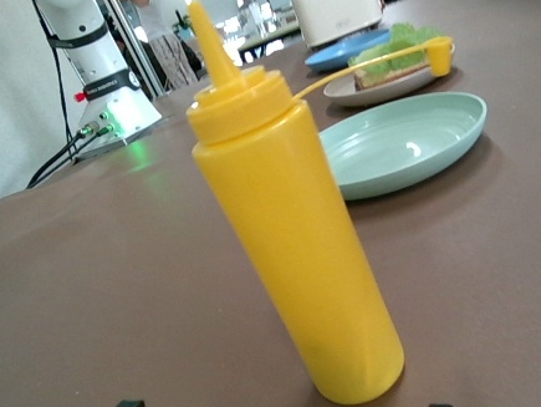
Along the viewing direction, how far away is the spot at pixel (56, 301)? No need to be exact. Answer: 481 mm
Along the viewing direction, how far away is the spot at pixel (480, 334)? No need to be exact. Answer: 221 mm
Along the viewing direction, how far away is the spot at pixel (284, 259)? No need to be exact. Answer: 184 mm
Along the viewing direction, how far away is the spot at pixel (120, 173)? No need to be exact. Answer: 891 mm
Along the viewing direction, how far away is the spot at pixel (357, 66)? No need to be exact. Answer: 713 mm
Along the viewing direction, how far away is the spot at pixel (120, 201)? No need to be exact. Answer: 724 mm
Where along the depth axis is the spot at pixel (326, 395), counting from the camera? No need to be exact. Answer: 219 mm
